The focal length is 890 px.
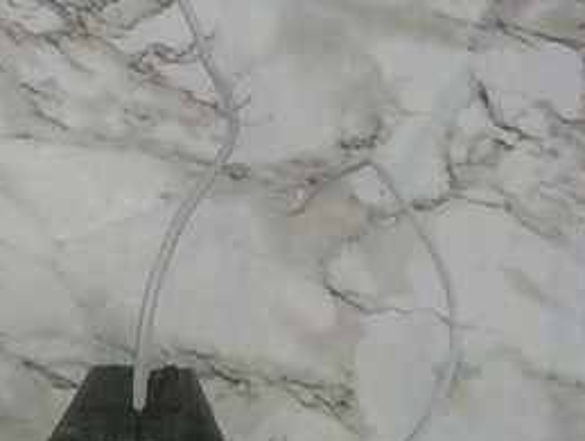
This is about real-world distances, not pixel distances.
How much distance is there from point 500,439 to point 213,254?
0.124 meters

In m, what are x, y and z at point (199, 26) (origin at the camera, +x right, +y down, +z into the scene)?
(-0.039, -0.079, 0.368)

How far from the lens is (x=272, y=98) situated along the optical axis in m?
0.358

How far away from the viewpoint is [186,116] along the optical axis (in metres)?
0.357

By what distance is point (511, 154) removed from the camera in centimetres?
34.9

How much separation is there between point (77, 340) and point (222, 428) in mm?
65

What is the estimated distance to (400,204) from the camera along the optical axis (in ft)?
1.131

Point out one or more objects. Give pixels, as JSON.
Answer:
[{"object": "cable", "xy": [175, 227]}]

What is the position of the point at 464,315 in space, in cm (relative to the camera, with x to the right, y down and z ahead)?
(6.2, 3.5, 33.2)

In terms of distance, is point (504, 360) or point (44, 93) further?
point (44, 93)

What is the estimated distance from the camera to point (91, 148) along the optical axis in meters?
0.355

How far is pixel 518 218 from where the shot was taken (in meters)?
0.342

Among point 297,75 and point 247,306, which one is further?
point 297,75

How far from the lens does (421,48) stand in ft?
1.188

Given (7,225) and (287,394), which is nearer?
(287,394)

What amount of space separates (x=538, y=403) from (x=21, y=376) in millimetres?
191

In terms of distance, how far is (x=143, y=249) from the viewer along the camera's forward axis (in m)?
0.342

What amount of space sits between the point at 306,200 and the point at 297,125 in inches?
1.22
